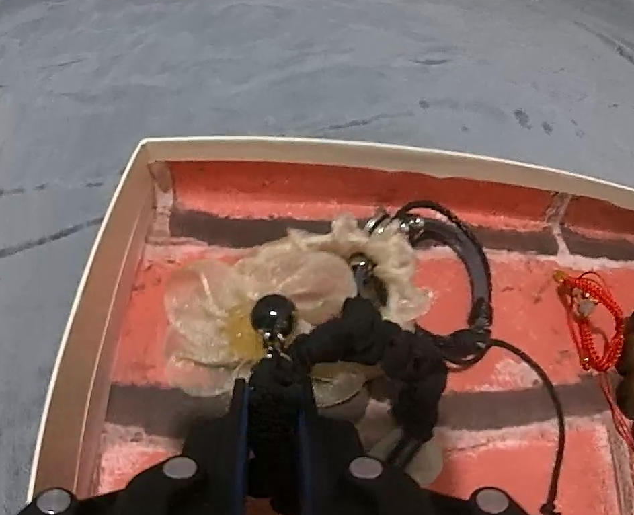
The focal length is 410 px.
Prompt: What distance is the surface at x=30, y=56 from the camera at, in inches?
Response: Maybe 11.4 in.

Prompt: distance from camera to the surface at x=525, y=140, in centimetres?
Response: Maybe 24.7 cm.

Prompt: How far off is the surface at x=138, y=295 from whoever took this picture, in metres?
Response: The camera is 0.151 m from the surface at x=138, y=295.

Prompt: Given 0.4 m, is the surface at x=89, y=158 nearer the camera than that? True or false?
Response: True

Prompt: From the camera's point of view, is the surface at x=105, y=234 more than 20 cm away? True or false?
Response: False

